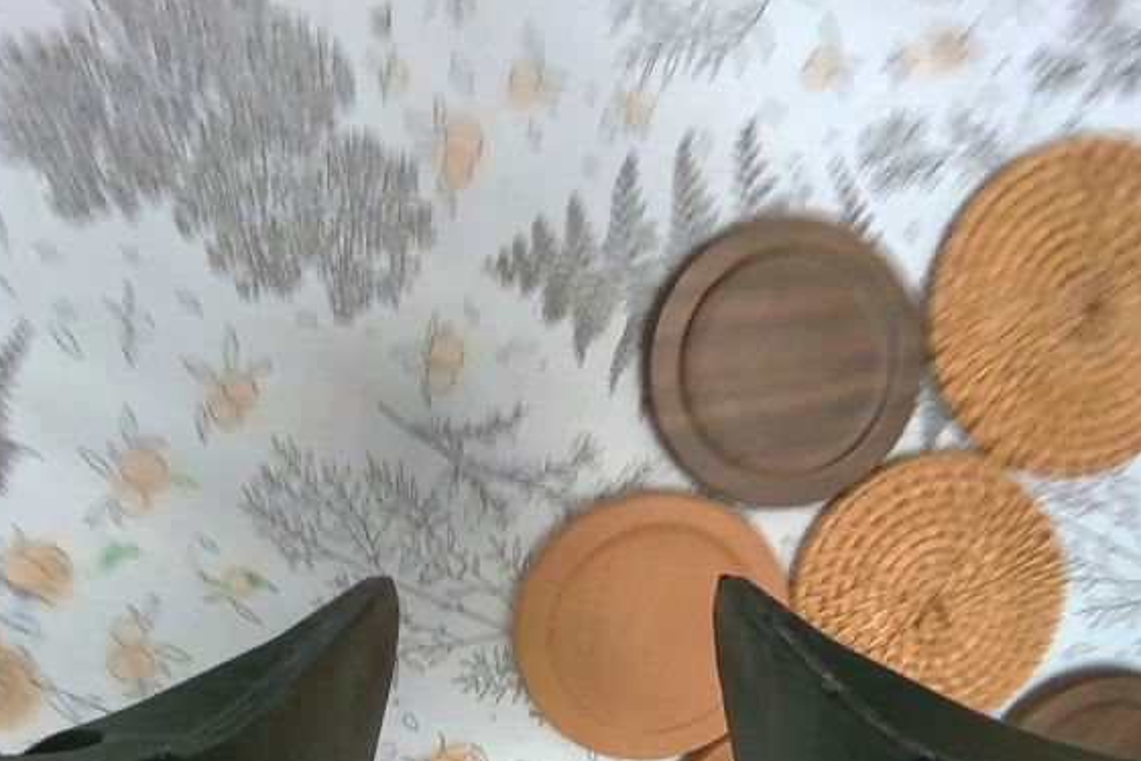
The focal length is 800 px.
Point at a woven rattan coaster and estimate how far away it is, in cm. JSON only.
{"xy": [1074, 267], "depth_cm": 25.2}
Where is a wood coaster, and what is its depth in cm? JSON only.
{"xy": [786, 365], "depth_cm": 24.5}
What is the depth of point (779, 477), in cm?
25.1
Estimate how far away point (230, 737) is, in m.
0.077
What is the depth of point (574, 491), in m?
0.250
